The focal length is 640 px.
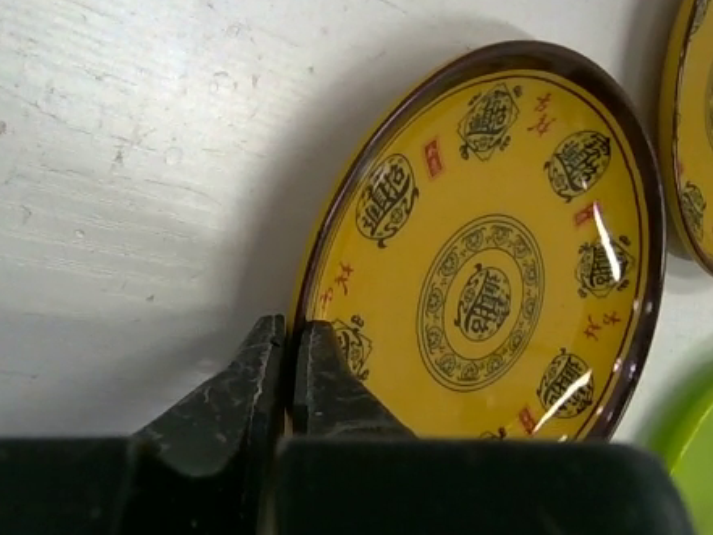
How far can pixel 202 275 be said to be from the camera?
14.7 cm

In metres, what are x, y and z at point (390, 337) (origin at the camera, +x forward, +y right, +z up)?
(0.173, 0.009, -0.019)

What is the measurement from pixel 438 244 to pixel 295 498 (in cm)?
14.5

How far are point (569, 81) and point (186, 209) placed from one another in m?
0.115

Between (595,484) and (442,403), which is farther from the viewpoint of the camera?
(442,403)

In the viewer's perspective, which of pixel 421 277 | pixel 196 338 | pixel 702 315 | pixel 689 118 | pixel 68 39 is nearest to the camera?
pixel 68 39

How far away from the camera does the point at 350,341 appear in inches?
6.49

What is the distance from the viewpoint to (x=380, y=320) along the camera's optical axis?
17.0cm

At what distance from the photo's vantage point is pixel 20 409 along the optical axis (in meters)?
0.129

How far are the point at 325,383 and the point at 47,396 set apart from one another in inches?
2.74

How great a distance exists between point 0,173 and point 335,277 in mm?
77

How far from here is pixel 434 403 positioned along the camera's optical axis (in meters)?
0.188

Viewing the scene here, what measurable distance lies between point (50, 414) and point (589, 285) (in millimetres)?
168

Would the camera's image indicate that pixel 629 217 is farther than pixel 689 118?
No

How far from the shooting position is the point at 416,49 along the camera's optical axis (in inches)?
6.58

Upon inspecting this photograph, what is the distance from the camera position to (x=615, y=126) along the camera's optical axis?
0.200 metres

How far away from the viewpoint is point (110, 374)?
13.9 cm

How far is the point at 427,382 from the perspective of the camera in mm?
185

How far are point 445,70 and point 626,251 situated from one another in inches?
4.11

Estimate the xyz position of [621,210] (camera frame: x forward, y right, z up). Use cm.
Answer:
(21.4, 8.7, 1.9)

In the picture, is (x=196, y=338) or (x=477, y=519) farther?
(x=196, y=338)

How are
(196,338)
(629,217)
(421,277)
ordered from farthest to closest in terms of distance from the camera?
1. (629,217)
2. (421,277)
3. (196,338)

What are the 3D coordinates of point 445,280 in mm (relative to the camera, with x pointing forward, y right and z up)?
(181, 25, -4)
